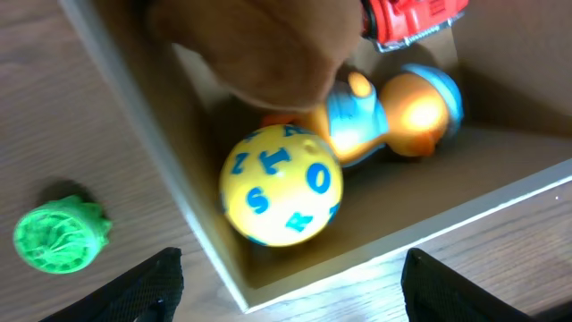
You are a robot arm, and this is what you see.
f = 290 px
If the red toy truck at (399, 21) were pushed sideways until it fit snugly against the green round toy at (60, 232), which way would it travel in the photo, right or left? Left.
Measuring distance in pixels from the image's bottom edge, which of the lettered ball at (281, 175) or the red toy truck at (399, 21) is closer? The lettered ball.
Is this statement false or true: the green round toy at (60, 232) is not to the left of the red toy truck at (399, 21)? False.
